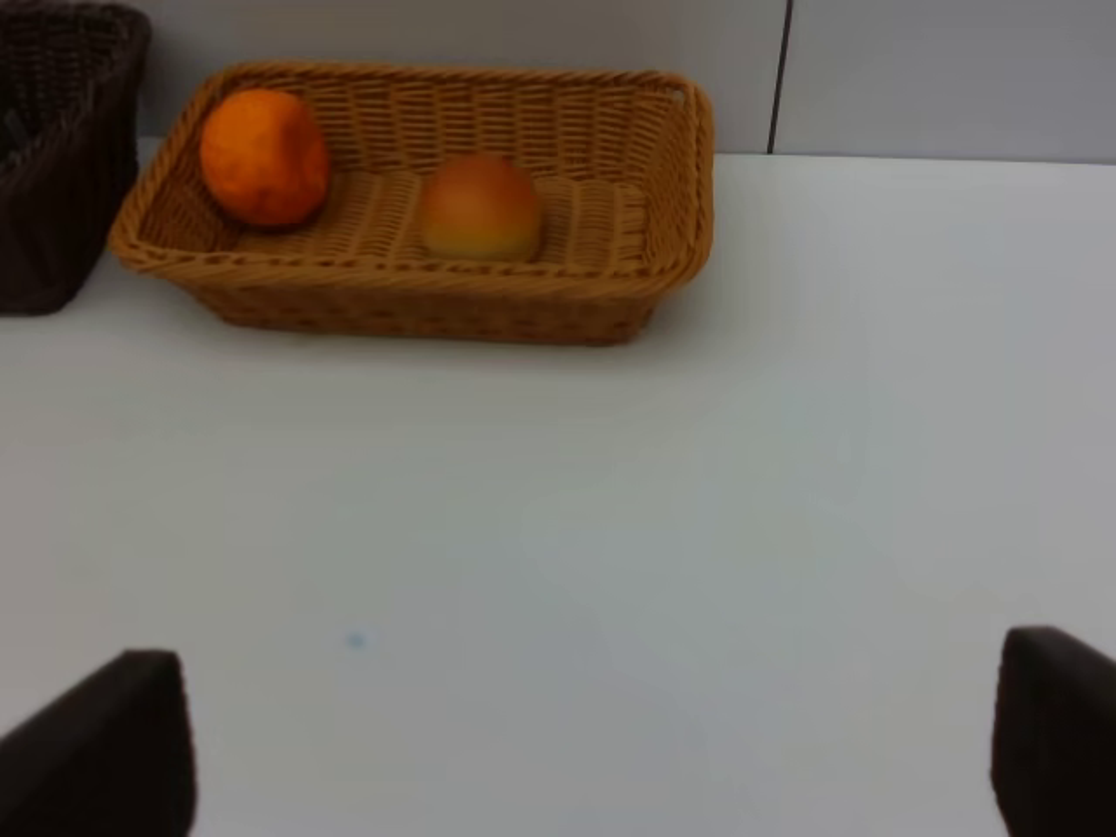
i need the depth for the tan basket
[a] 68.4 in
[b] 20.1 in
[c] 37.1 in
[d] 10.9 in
[b]

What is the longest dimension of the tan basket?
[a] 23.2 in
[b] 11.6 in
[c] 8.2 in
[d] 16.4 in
[b]

